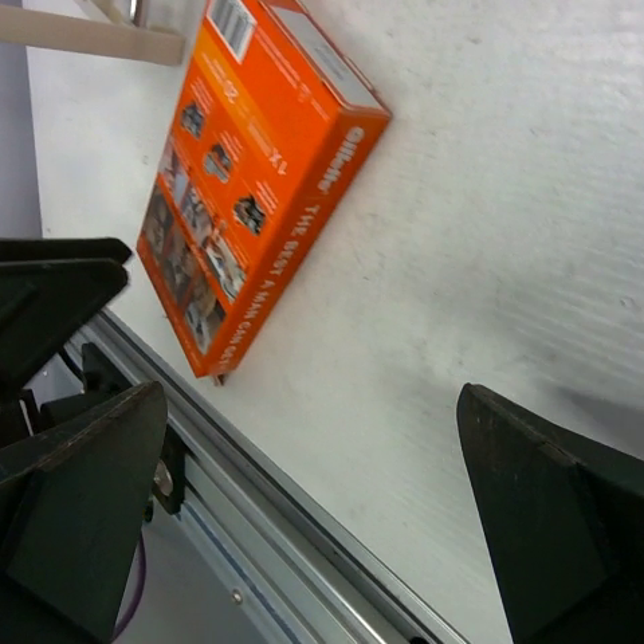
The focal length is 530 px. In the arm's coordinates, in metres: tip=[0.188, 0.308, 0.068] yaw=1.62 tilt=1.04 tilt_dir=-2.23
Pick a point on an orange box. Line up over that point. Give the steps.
Orange box: pixel (279, 121)
Where the gripper would land: (443, 344)
Offset right in the picture ≈ -0.062 m
Offset up in the picture ≈ 0.077 m
Picture right, in the arm's axes = (cos(yaw), sin(yaw)) = (cos(1.62), sin(1.62)) = (-0.049, 0.999)
Picture up, in the arm's axes = (-sin(yaw), cos(yaw)) = (-0.999, -0.049)
Move = offset right × picture right + offset up × picture up = -0.062 × (-0.049, 0.999) + 0.077 × (-0.999, -0.049) = (-0.074, -0.066) m
New position = tip + move = (0.188, 0.308) + (-0.074, -0.066) = (0.114, 0.242) m
Distance to move = √((-0.074)² + (-0.066)²) = 0.099 m
Lined up before the move (within 0.02 m)? 0.099 ≥ 0.02, so no
